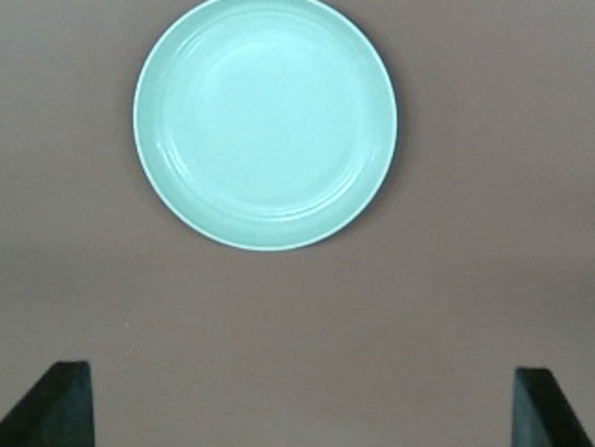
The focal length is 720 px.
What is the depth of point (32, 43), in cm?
56.2
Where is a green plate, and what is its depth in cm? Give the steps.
Position in the image: (264, 99)
Endpoints: (134, 119), (395, 119)
Span in the image = 395 - 134 = 261 px
Physical span: about 19.8 cm
Depth = focal length * physical span / span in the image = 720 * 19.8 / 261 = 54.6 cm
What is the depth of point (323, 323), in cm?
58.5
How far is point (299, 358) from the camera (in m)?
0.590
